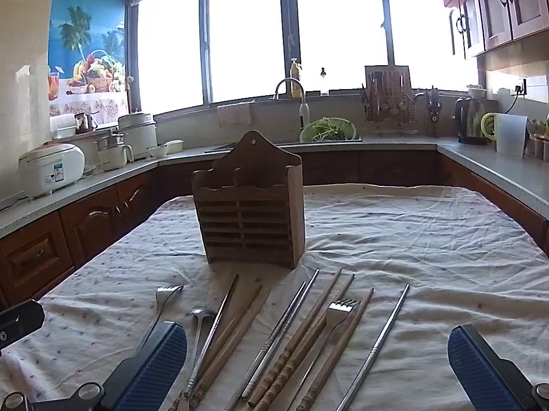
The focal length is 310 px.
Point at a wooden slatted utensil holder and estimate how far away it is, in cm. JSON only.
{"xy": [247, 200], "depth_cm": 40.4}
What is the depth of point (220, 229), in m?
0.432
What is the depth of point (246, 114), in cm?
187.9
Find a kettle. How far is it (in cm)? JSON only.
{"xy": [468, 113], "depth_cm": 126.5}
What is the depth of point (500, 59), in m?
1.247
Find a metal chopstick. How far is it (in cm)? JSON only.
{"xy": [341, 409], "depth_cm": 20.6}
